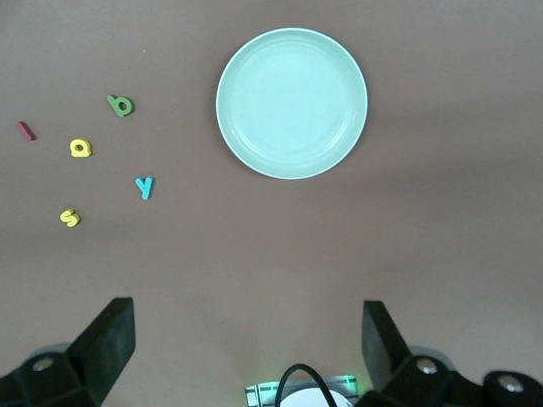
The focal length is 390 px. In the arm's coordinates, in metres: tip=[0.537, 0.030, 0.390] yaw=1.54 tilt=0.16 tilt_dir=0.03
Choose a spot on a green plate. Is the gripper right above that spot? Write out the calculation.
Green plate: pixel (292, 103)
Spot straight below the gripper: (263, 133)
Error right in the image ≈ 0.040 m
Error up in the image ≈ 0.041 m
Image right, in the arm's axes = (cos(yaw), sin(yaw)) = (cos(1.54), sin(1.54)) = (0.031, 1.000)
Image up, in the arm's axes = (-sin(yaw), cos(yaw)) = (-1.000, 0.031)
Move = error right · image right + error up · image up = 0.040 · (0.031, 1.000) + 0.041 · (-1.000, 0.031) = (-0.040, 0.041) m
Target = tip + move = (0.537, 0.030) + (-0.040, 0.041) = (0.497, 0.071) m
Distance to move = √((-0.040)² + 0.041²) = 0.057 m
Lined up (within 0.02 m)? 0.057 ≥ 0.02, so no
